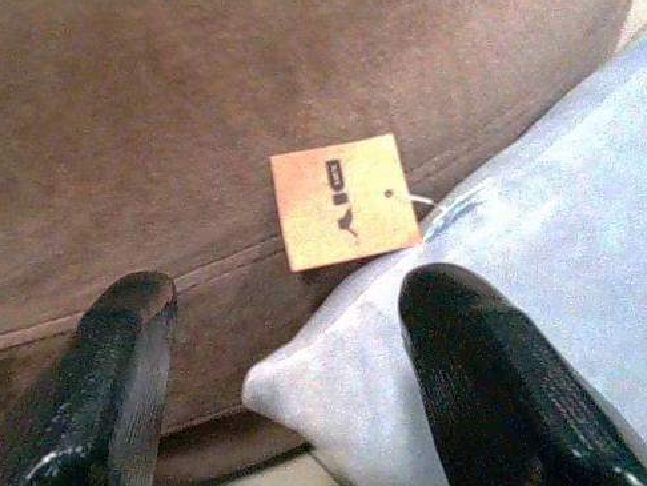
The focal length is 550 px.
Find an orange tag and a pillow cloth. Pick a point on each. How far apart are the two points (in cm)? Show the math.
Orange tag: at (341, 195), depth ≈ 18.8 cm
Pillow cloth: at (559, 221), depth ≈ 17.2 cm
Difference across the image ≈ 6.7 cm
Depth difference = 18.8 - 17.2 = 1.6 cm
Distance = √(difference across the image² + depth difference²) = √(6.7² + 1.6²) = 6.9 cm
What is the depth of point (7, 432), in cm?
6.2
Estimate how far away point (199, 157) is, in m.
0.188
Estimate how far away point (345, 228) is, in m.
0.188
